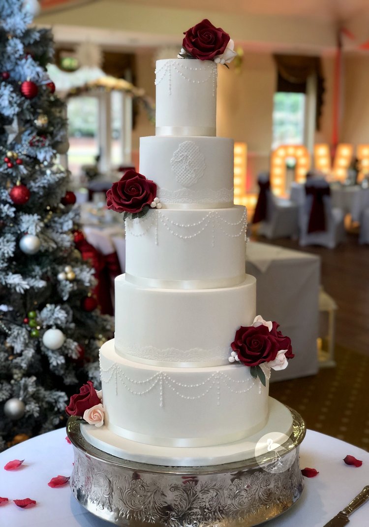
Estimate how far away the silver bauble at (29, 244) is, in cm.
246.3
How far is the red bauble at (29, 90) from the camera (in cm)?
245.9
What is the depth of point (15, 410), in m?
2.475
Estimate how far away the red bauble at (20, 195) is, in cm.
245.3
